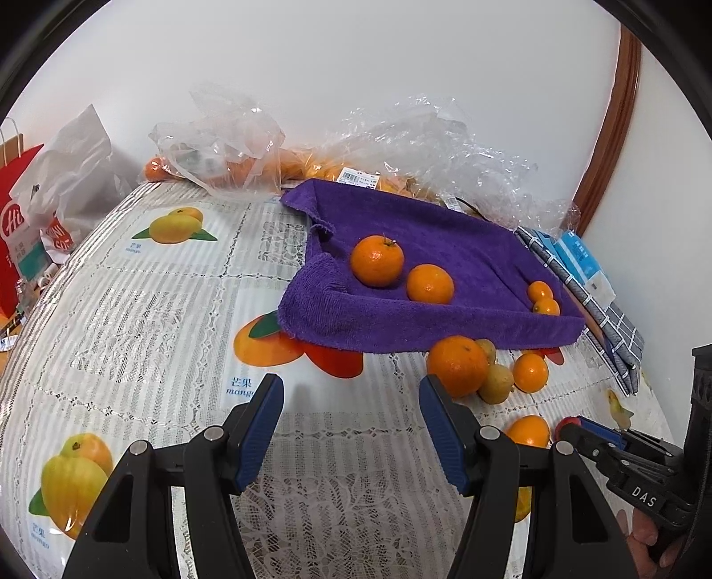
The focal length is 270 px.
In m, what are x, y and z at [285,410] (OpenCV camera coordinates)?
(-0.035, 0.054, 0.135)

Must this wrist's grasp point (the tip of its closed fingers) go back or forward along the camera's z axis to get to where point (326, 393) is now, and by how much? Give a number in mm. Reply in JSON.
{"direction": "forward", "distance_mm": 19}

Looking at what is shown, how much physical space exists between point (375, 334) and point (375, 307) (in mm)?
20

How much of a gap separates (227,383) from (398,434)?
100mm

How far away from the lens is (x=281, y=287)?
0.658 ft

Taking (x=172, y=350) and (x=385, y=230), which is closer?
(x=172, y=350)

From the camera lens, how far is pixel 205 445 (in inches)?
2.56

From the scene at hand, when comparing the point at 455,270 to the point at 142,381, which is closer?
the point at 142,381

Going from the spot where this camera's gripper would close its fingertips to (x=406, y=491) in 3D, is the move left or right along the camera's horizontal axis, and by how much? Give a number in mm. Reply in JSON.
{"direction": "right", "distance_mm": 29}

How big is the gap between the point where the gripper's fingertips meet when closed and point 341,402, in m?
0.025

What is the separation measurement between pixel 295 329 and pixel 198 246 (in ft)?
0.430

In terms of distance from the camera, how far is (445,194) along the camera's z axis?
39.5cm

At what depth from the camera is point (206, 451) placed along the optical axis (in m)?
0.063

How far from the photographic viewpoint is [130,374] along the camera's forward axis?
11.6 centimetres

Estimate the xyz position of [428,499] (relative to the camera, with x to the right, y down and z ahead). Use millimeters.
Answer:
(40, 99, 113)

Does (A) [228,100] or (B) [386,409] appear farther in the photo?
(A) [228,100]

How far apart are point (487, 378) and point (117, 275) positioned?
0.957 ft

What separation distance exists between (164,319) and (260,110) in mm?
212

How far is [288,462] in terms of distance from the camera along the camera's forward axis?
115mm

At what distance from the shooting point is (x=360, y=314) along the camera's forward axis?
0.521 feet

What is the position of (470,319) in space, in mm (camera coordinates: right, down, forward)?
(85, 7, 183)

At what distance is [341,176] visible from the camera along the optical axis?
0.368 metres

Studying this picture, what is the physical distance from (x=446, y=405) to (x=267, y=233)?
22.6 centimetres

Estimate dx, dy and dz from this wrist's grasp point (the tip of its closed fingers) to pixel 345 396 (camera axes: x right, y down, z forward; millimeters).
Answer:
(-3, 15, 21)

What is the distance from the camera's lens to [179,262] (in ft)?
0.626

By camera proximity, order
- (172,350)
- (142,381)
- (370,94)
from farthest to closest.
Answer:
(370,94) → (172,350) → (142,381)

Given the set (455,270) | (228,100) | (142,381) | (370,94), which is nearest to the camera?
(142,381)
